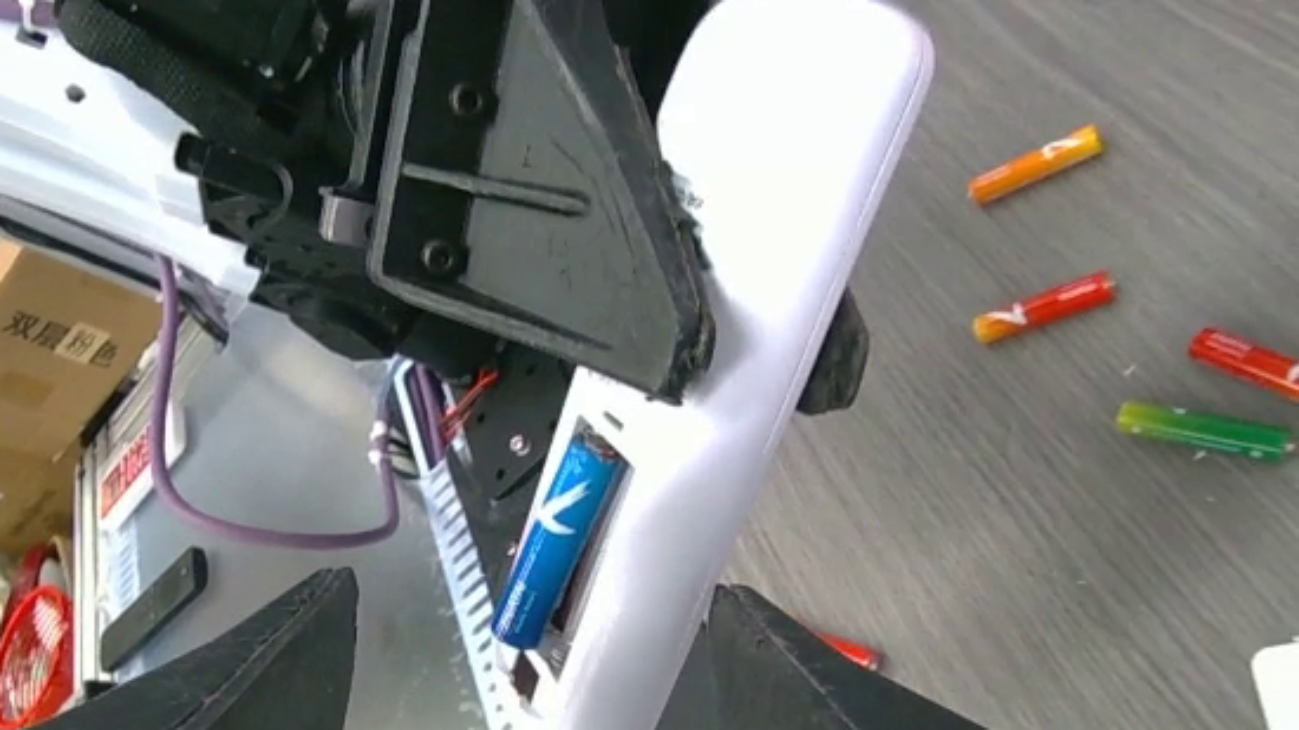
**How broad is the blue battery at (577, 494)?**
0.4 inches

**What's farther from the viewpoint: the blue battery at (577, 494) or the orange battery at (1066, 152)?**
the orange battery

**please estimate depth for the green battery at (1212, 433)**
10.3 inches

